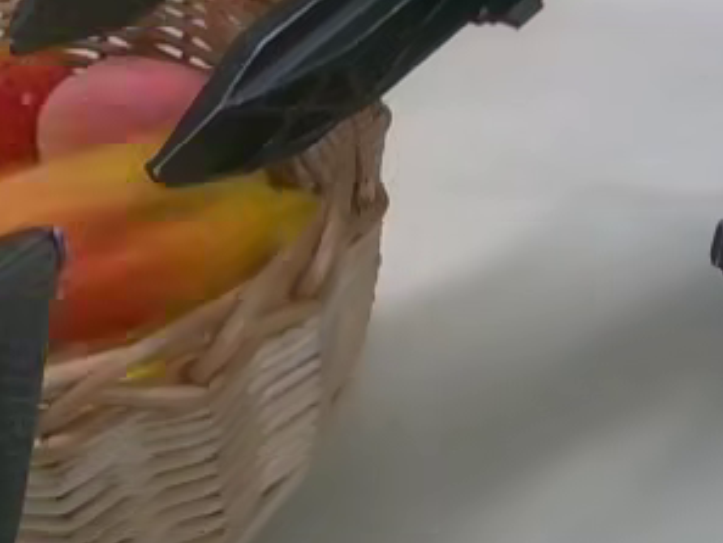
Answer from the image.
The surface at [200, 344] sits 18.5 centimeters from the camera.
In camera coordinates, the surface at [271, 101] has a depth of 16.0 centimeters.
As for the red fruit located at [6, 101] and the surface at [57, 524], the farther away is the red fruit located at [6, 101].
The image puts the surface at [264, 42] at a depth of 16.0 centimeters.
Judging by eye, the surface at [139, 52] is 30.4 centimeters from the camera.
From the camera's viewpoint, the farther of the surface at [164, 473] and the surface at [142, 84] is the surface at [142, 84].
